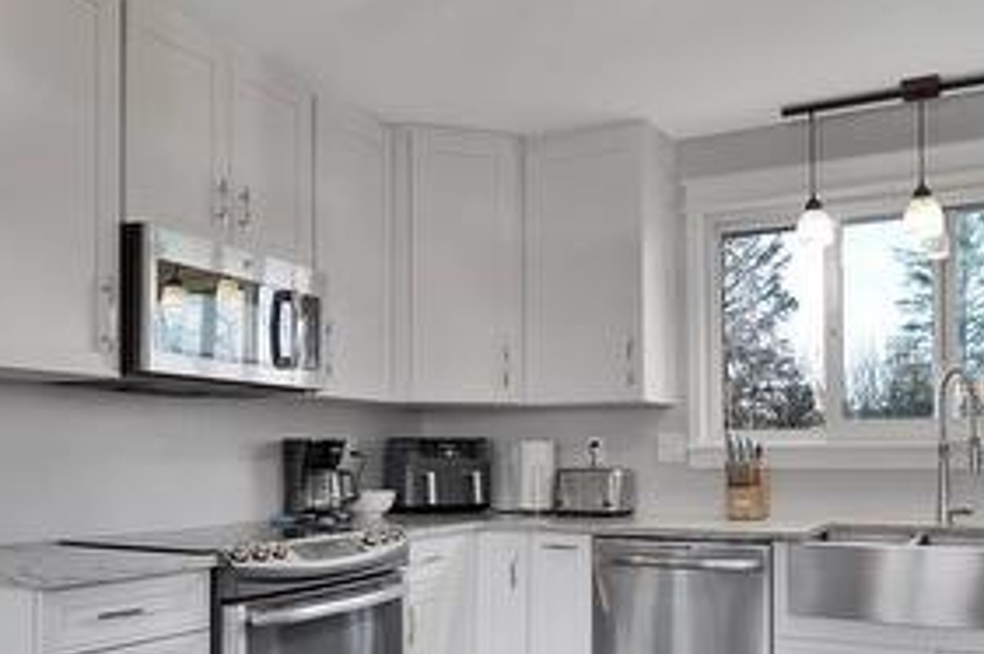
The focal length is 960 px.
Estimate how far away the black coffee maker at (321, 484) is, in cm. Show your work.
Edge pixels: (321, 437), (321, 521)
Physical span: about 31.2 cm
Span in the image = 521 - 437 = 84 px
Depth = focal length * physical span / span in the image = 960 * 31.2 / 84 = 356.6 cm
